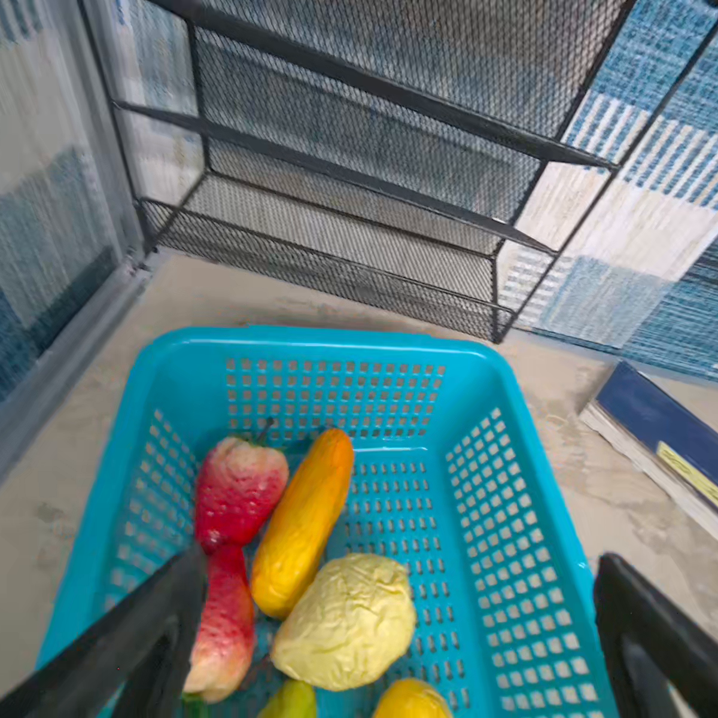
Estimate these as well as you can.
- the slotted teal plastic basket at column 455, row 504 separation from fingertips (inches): 10.1
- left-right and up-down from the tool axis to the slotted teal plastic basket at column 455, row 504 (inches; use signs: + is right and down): 2.0, 6.8
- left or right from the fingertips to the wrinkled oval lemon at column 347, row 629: left
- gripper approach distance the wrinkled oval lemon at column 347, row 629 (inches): 2.8
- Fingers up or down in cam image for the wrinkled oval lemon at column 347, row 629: down
